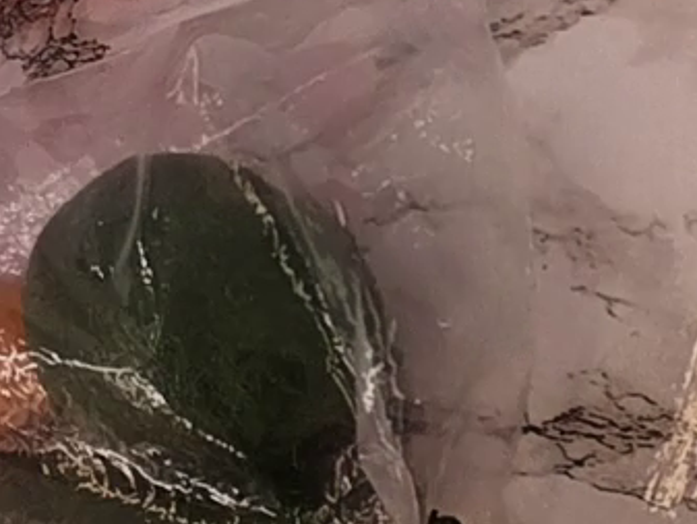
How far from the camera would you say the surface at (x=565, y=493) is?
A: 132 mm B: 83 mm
A: 132 mm
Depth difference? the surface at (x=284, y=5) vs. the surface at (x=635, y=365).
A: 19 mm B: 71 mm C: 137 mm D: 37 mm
B: 71 mm
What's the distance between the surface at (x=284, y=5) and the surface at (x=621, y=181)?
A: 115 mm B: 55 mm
A: 115 mm
